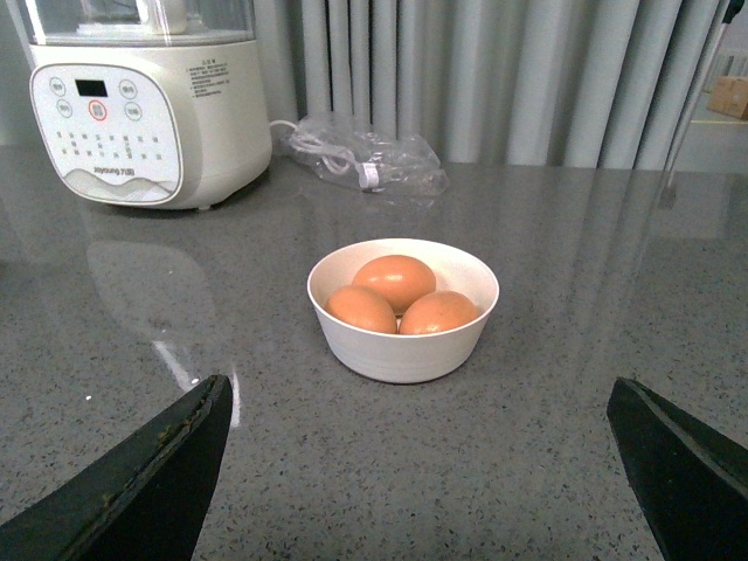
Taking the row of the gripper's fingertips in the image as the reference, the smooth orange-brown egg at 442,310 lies above it.
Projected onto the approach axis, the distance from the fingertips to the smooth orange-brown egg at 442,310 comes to 14.9 centimetres.
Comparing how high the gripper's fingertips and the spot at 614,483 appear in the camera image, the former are higher.
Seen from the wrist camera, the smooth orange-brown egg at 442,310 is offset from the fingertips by 3.0 centimetres to the right.
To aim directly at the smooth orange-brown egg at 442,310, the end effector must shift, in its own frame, down.
